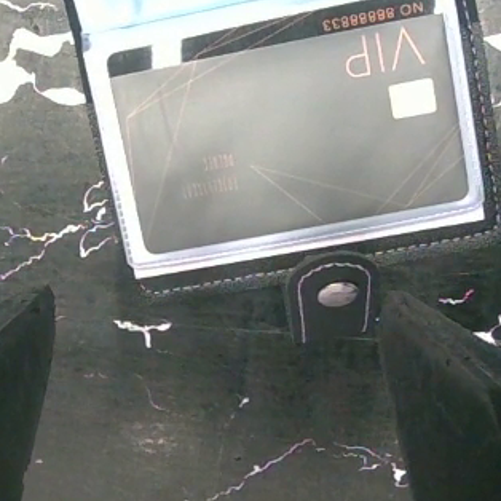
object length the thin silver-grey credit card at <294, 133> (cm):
8.5
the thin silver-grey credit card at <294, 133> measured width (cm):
5.3
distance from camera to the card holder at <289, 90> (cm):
17.5
